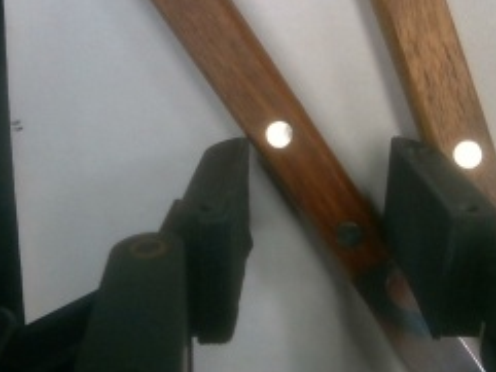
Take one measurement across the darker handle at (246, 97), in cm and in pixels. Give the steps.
Actual size ≈ 1.5 cm
Edges: (228, 110), (280, 74)
Apparent size = √((280 − 228)² + (110 − 74)²) = 63 px
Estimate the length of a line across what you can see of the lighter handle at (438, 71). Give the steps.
Actual size ≈ 1.5 cm
Edges: (401, 84), (465, 62)
Apparent size = √((465 − 401)² + (84 − 62)²) = 68 px
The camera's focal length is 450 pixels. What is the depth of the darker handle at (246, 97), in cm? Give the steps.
Distance from the camera = focal length × actual size ÷ apparent size = 450 × 1.5 ÷ 63 = 10.7 cm
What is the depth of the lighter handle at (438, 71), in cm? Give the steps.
Distance from the camera = focal length × actual size ÷ apparent size = 450 × 1.5 ÷ 68 = 9.9 cm
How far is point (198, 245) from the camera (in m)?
0.068
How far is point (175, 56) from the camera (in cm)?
11.2
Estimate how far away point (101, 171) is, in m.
0.111
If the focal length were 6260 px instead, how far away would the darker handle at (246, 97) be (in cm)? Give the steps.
Distance from the camera = focal length × actual size ÷ apparent size = 6260 × 1.5 ÷ 63 = 149.0 cm
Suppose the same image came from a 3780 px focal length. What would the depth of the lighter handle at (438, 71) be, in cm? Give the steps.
Distance from the camera = focal length × actual size ÷ apparent size = 3780 × 1.5 ÷ 68 = 83.4 cm
